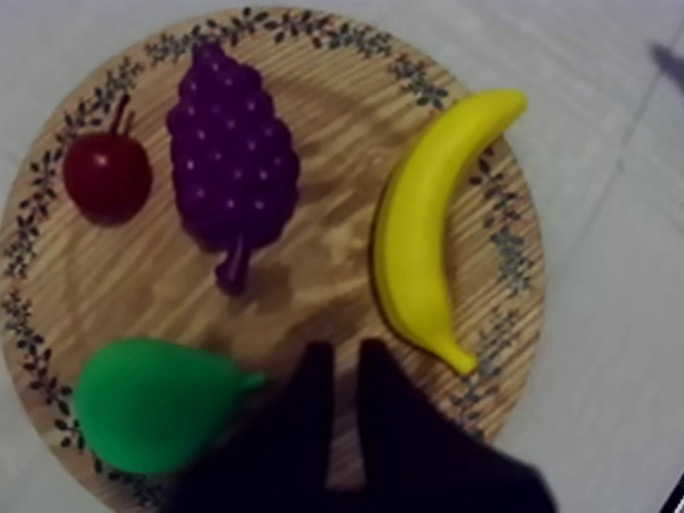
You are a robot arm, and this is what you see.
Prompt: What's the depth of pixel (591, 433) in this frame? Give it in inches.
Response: 11 inches

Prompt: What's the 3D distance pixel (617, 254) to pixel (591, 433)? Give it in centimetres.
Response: 11 centimetres

